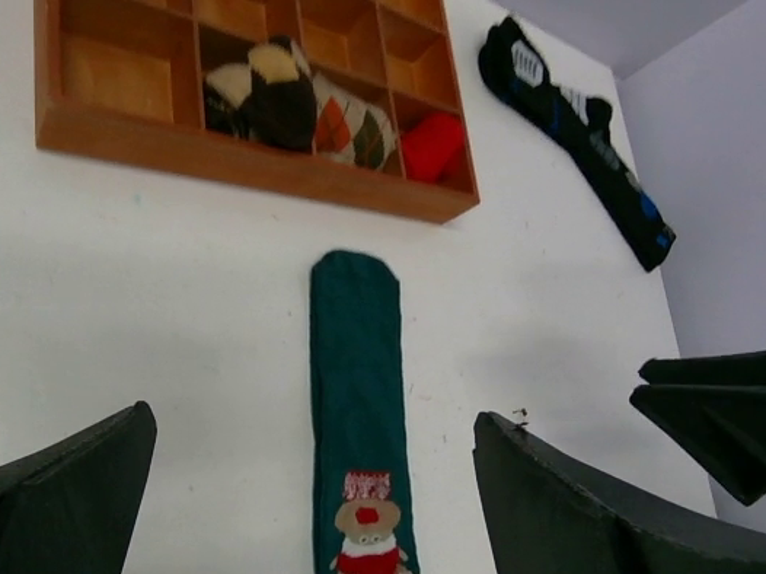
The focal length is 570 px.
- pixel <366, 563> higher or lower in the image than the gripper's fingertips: lower
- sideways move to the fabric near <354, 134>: 17mm right
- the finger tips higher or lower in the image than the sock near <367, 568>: higher
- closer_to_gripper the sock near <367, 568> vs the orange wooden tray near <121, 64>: the sock
